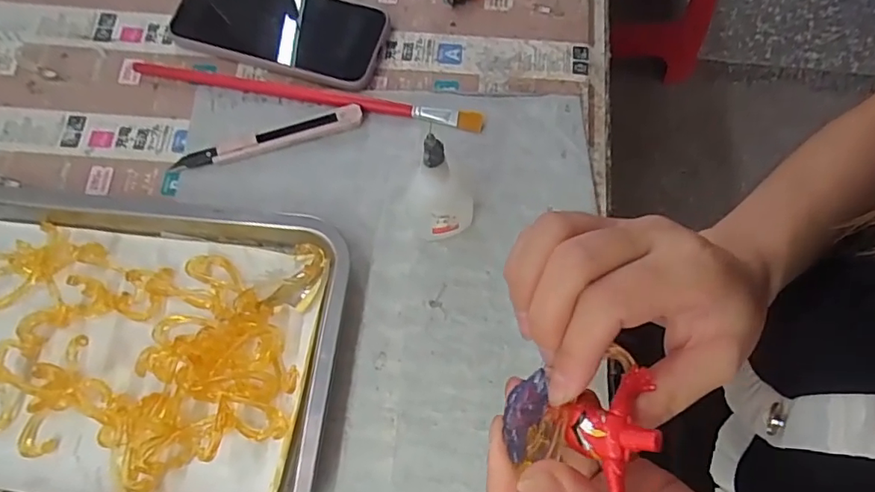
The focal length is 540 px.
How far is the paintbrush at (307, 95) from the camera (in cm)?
41.1
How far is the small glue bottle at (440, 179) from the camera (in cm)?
34.3
